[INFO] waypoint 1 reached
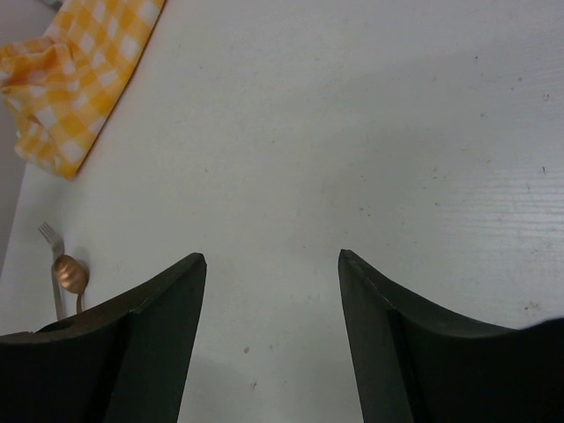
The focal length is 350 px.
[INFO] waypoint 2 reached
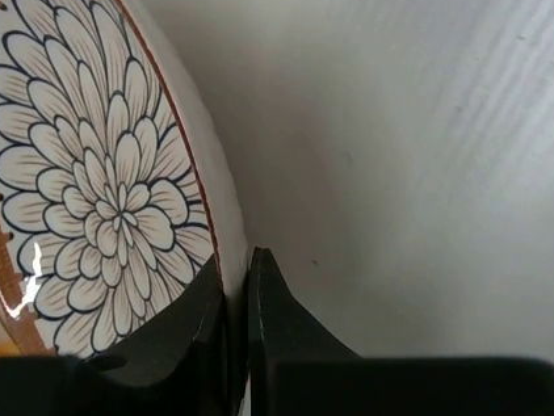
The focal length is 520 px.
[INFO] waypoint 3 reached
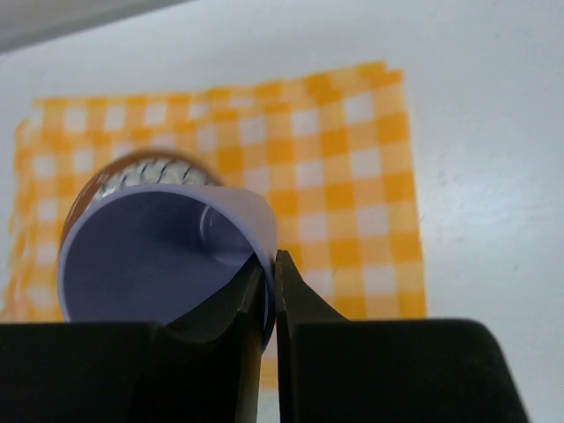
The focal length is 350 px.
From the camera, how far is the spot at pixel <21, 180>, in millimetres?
Approx. 402 mm.
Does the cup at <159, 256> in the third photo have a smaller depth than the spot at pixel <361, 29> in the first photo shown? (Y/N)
Y.
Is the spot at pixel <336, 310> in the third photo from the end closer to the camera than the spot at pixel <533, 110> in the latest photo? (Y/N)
Y.
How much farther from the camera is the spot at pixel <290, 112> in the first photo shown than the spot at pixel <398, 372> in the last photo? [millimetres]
268 mm.
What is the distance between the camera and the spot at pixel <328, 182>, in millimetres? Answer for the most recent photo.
Approx. 314 mm.
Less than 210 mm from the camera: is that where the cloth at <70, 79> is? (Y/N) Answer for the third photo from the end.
N.
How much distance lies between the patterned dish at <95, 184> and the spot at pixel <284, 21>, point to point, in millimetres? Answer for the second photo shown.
Approx. 103 mm.
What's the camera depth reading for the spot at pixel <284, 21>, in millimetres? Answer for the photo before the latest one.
Approx. 166 mm.
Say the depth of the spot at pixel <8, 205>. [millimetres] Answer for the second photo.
Approx. 242 mm.
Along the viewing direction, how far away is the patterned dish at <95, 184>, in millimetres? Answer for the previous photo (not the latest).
Approx. 212 mm.
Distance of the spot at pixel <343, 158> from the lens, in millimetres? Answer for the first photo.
Approx. 266 mm.
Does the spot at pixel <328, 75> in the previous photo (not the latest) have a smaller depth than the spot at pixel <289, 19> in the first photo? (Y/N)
Y.
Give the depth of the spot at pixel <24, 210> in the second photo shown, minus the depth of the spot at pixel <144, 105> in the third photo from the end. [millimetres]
-185 mm.
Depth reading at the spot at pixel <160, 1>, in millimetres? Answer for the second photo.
Approx. 199 mm.
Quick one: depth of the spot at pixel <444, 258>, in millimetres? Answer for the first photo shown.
Approx. 216 mm.
